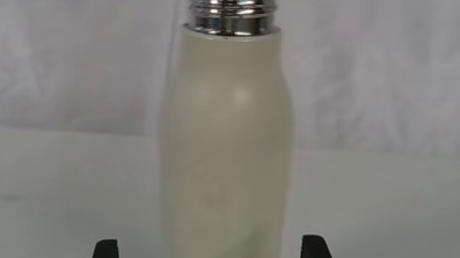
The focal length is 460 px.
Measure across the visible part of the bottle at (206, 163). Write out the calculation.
True size ≈ 6.2 cm
Endpoints: (160, 163), (290, 163)
Apparent size = 290 − 160 = 130 px
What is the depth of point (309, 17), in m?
0.571
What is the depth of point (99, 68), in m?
0.628
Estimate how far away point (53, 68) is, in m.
0.637
